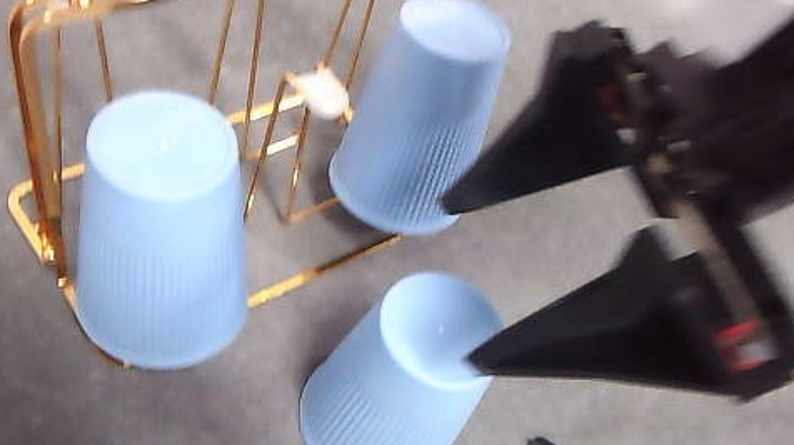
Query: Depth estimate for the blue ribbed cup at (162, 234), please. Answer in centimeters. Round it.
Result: The depth of the blue ribbed cup at (162, 234) is 29 centimeters.
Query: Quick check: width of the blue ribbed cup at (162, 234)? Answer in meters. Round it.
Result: Width-wise, the blue ribbed cup at (162, 234) comes in at 0.07 meters.
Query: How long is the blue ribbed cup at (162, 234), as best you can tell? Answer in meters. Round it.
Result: The estimated length of the blue ribbed cup at (162, 234) is 0.12 meters.
